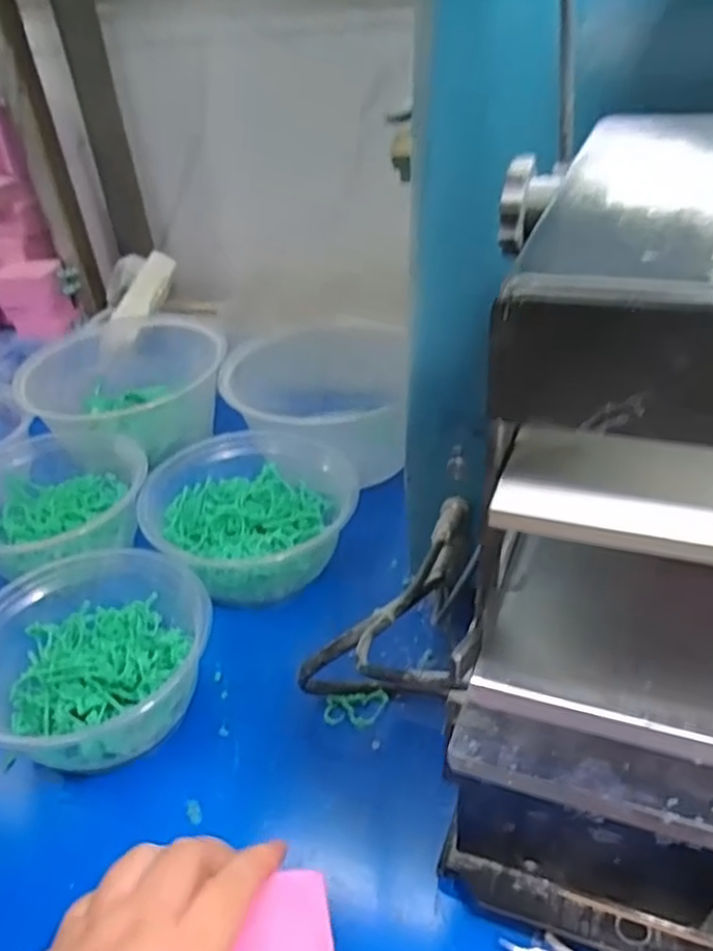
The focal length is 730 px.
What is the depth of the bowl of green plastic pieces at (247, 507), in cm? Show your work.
Endpoints: (137, 507), (356, 507)
Physical size ≈ 14.5 cm
Apparent size = 356 - 137 = 219 px
Depth = focal length · physical size / apparent size = 730 · 14.5 / 219 = 48.3 cm
